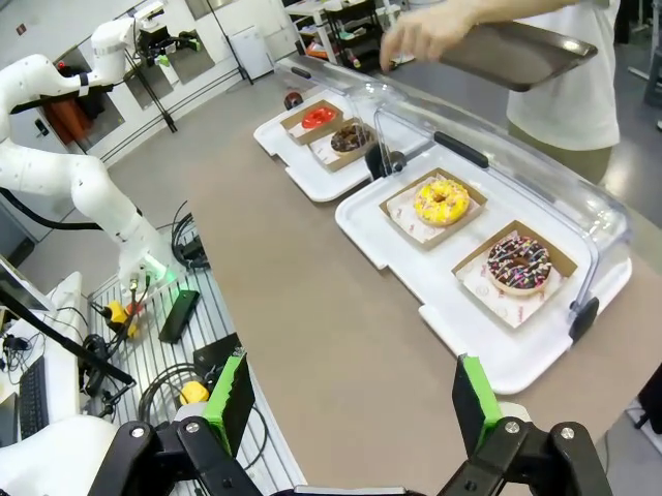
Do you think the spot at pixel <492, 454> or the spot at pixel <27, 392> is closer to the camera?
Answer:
the spot at pixel <492, 454>
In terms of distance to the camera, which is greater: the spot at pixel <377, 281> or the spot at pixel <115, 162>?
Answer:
the spot at pixel <115, 162>
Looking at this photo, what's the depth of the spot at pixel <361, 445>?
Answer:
44.0 centimetres
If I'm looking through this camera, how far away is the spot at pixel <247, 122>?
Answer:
320.8 centimetres
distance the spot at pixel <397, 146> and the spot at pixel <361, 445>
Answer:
58.2 centimetres
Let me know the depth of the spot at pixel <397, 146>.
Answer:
75.9 centimetres
